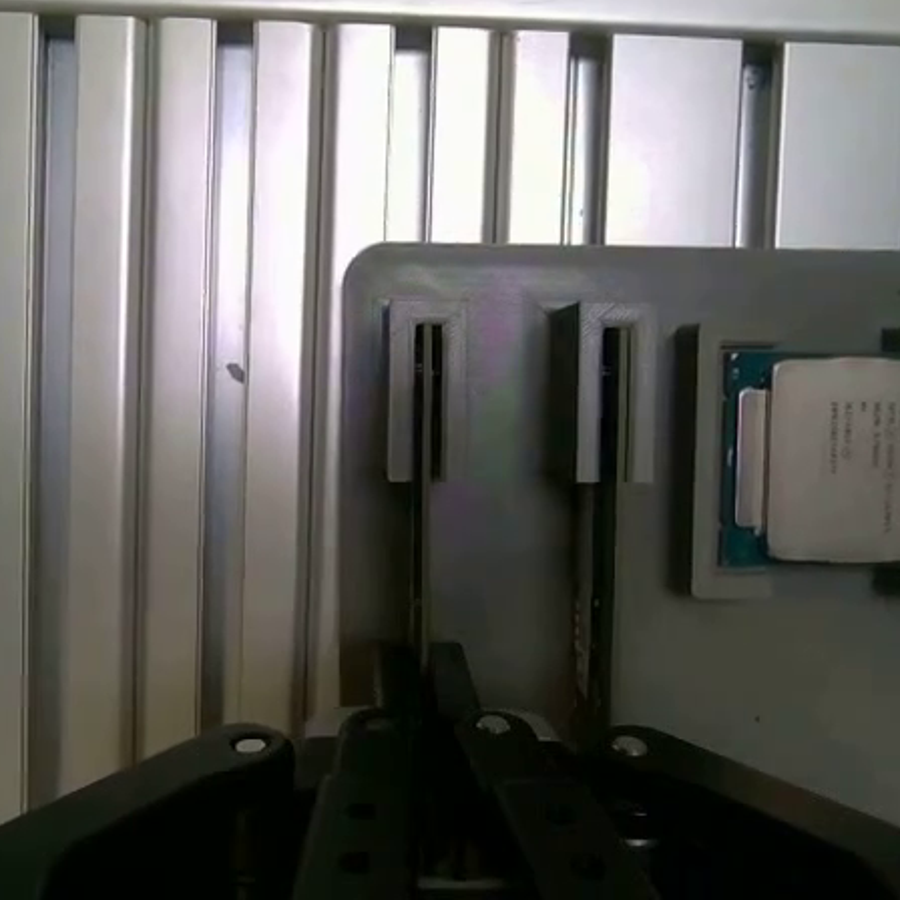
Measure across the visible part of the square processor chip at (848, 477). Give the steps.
Actual size: about 4.3 cm
Edges: (847, 564), (850, 357)
Apparent size = sqrt((850 - 847)^2 + (564 - 357)^2) = 207 px
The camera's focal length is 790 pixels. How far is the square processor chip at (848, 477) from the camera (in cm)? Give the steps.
Distance = focal length * actual size / apparent size = 790 * 4.3 / 207 = 16.4 cm
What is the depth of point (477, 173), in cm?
18.2
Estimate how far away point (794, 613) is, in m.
0.17
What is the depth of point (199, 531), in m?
0.19
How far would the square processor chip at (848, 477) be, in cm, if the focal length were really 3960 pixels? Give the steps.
Distance = focal length * actual size / apparent size = 3960 * 4.3 / 207 = 82.3 cm
